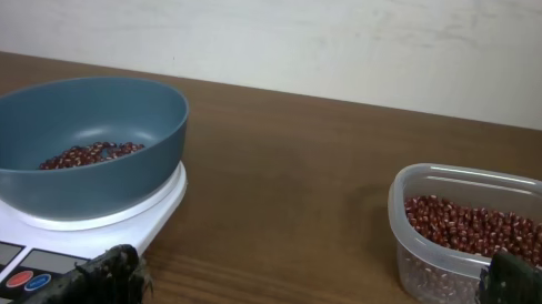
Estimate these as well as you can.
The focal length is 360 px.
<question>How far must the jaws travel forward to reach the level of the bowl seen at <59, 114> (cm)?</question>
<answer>25.6 cm</answer>
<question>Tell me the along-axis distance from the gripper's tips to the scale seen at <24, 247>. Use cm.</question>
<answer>14.2 cm</answer>
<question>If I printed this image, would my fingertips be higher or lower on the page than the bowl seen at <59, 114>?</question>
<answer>lower</answer>
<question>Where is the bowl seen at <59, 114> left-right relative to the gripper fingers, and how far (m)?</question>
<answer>left by 0.256 m</answer>
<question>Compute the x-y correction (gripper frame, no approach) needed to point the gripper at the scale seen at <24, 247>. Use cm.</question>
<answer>left by 22.8 cm, down by 12.4 cm</answer>
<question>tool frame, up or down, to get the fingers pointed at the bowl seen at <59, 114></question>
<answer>down</answer>
